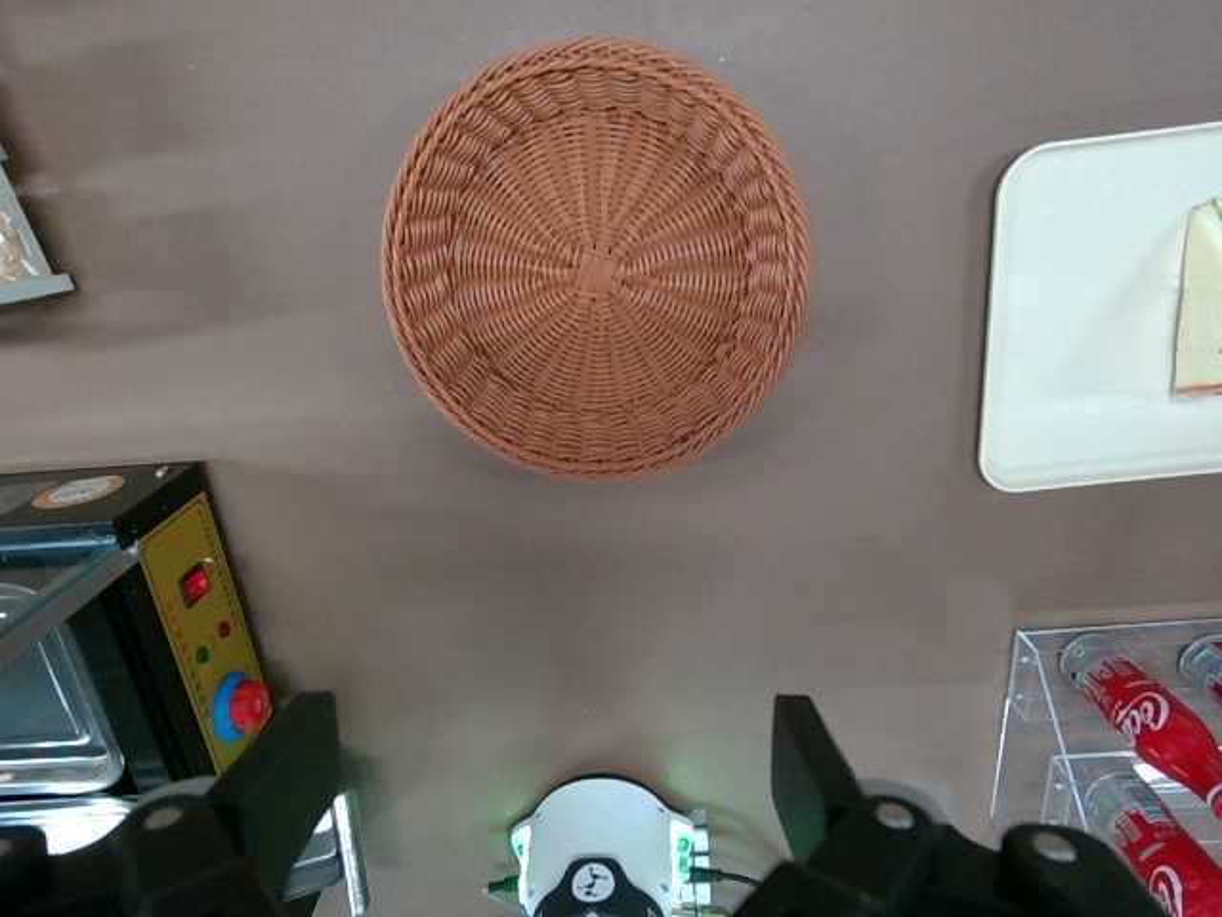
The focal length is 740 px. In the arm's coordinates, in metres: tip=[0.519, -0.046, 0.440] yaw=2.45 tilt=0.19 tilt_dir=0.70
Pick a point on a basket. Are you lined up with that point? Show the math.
Basket: pixel (596, 234)
Going straight down, the gripper lands at: (614, 343)
Error right in the picture ≈ -0.012 m
Error up in the picture ≈ 0.080 m
Picture right, in the arm's axes = (cos(yaw), sin(yaw)) = (cos(2.45), sin(2.45)) = (-0.770, 0.638)
Picture up, in the arm's axes = (-sin(yaw), cos(yaw)) = (-0.638, -0.770)
Move = error right * picture right + error up * picture up = -0.012 * (-0.770, 0.638) + 0.080 * (-0.638, -0.770) = (-0.042, -0.069) m
New position = tip + move = (0.519, -0.046) + (-0.042, -0.069) = (0.477, -0.115) m
Distance to move = sqrt((-0.042)^2 + (-0.069)^2) = 0.081 m
Lined up (within 0.02 m)? 0.081 >= 0.02, so no
